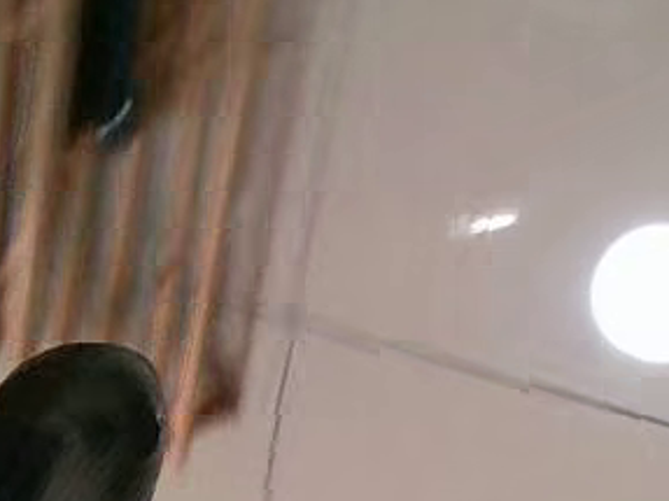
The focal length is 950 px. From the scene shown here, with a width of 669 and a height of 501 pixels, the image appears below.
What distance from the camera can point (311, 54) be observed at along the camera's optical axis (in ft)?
2.361

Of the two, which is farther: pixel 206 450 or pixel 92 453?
pixel 206 450

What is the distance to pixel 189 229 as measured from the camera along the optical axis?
28.92 inches

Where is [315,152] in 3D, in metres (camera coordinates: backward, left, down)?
(-0.729, 0.013, -0.073)

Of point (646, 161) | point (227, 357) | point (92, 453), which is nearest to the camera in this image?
point (92, 453)

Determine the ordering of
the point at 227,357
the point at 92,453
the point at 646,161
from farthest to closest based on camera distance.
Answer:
the point at 227,357, the point at 646,161, the point at 92,453

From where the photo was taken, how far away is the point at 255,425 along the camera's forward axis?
2.594 feet

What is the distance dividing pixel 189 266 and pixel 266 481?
0.633 ft

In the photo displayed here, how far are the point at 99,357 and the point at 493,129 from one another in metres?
0.601

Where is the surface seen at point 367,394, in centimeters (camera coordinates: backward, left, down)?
(-74.1, -2.6, 11.4)

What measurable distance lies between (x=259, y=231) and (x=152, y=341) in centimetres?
11.9

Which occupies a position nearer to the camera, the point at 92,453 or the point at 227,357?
the point at 92,453

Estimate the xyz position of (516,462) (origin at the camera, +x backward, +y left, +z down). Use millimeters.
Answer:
(-697, -136, 159)

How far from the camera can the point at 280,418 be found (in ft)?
2.537

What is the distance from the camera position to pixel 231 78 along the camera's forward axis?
0.721 meters

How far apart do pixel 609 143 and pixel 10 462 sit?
616 millimetres

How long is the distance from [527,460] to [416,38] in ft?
1.044

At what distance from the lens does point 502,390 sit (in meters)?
0.697

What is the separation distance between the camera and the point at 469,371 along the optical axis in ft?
2.311

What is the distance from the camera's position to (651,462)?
654 millimetres

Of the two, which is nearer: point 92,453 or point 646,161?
point 92,453

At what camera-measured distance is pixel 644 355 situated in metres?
0.640

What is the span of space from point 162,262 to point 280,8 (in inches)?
8.29
